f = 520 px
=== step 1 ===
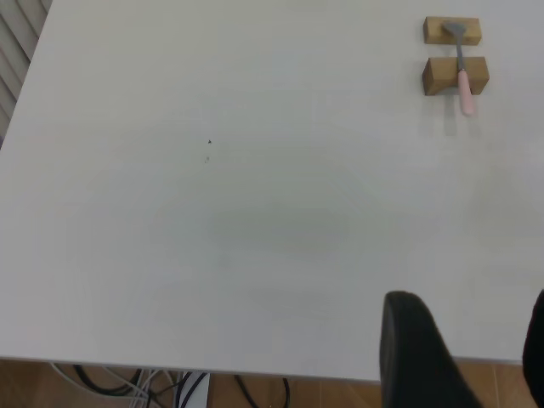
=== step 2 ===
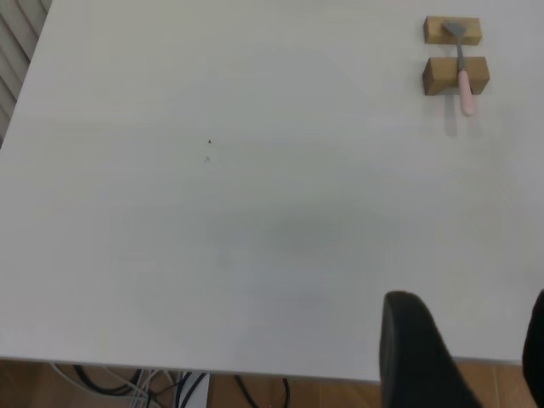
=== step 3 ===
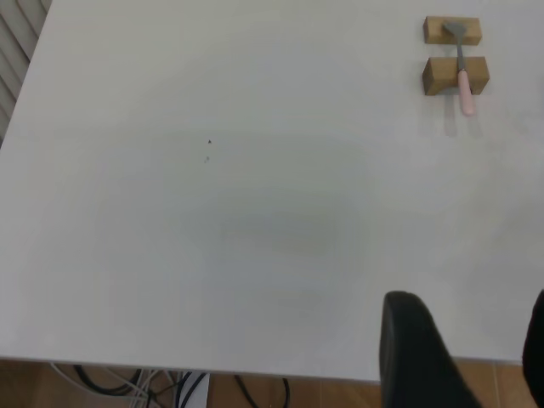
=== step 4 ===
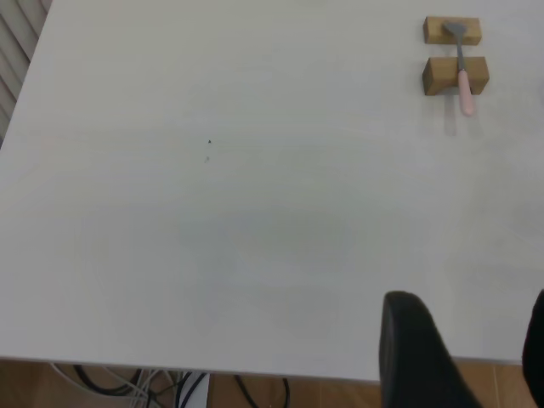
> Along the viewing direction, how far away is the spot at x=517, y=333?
46.8 cm
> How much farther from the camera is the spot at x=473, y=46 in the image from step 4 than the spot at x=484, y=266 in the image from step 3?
11.6 cm
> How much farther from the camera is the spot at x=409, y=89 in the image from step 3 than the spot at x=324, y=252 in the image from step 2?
8.1 cm
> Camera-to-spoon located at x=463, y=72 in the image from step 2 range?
54.1 cm
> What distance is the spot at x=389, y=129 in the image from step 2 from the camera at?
56.4 cm
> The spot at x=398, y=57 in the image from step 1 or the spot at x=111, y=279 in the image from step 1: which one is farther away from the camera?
The spot at x=398, y=57 in the image from step 1
